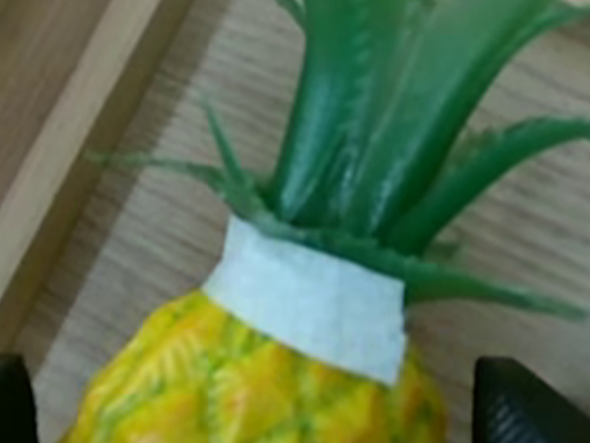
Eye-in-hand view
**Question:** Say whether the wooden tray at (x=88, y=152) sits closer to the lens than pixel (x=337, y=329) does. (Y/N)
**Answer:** N

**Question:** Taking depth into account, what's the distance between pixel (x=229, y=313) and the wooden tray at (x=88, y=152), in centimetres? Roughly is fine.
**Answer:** 6 centimetres

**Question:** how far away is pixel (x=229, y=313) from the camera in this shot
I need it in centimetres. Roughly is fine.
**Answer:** 10 centimetres

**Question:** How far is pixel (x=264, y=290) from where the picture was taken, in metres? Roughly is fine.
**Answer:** 0.10 metres

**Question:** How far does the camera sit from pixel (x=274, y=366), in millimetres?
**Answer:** 95 millimetres

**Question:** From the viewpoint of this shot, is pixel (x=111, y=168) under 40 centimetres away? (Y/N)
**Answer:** Y

